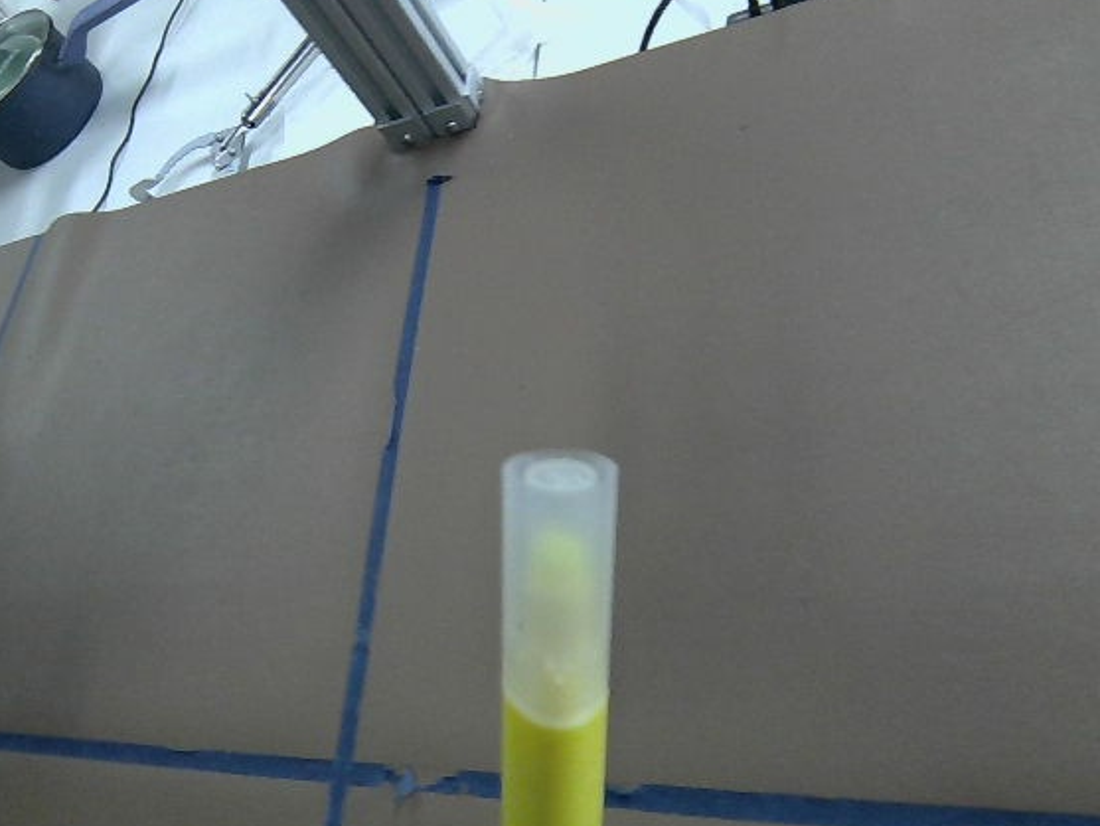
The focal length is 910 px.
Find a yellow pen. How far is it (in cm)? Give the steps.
Pixel: (557, 493)
Opposite edges: (502, 668), (607, 668)
Size in pixels = 607 - 502 = 105 px
Actual size ~ 1.5 cm
Distance from the camera = focal length * actual size / size in pixels = 910 * 1.5 / 105 = 13.0 cm
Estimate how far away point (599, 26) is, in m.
0.704
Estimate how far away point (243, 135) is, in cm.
84.6
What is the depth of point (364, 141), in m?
0.611
